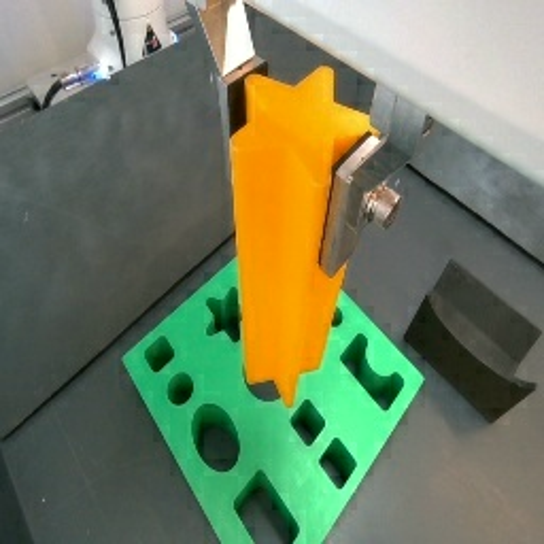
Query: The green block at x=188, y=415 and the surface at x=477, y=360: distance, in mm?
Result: 298 mm
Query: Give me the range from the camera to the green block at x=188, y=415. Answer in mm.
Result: 315 mm
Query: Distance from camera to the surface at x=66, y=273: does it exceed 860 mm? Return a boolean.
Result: False
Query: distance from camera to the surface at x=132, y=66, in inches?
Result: 15.6 in
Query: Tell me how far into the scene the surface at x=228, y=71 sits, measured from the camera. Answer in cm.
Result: 12.5 cm
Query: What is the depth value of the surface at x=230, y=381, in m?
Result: 0.333 m
